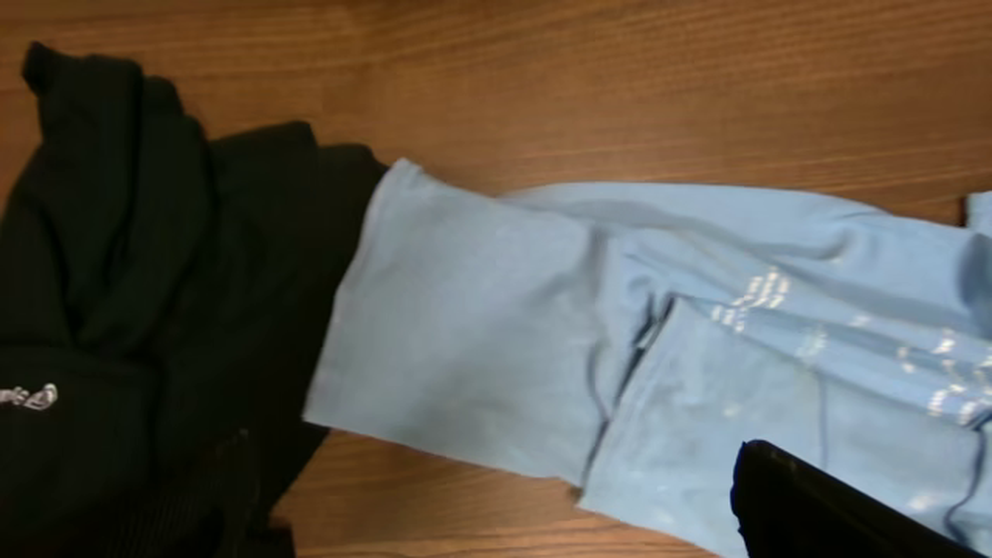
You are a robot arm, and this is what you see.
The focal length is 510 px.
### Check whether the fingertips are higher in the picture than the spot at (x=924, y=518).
Yes.

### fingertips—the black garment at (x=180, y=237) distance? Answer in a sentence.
The Euclidean distance from the gripper fingertips to the black garment at (x=180, y=237) is 0.310m.

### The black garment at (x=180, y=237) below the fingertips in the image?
No.

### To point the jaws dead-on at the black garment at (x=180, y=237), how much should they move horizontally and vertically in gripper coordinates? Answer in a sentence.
In the gripper frame, pointing the fingers straight at the black garment at (x=180, y=237) calls for a shift of 0.203m to the left and 0.045m down.

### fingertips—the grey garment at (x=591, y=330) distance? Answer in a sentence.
The Euclidean distance from the gripper fingertips to the grey garment at (x=591, y=330) is 0.263m.

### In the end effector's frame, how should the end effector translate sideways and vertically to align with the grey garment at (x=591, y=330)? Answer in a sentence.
To line the gripper up with the grey garment at (x=591, y=330) in its own frame, it should move 0.066m to the right and 0.113m down.

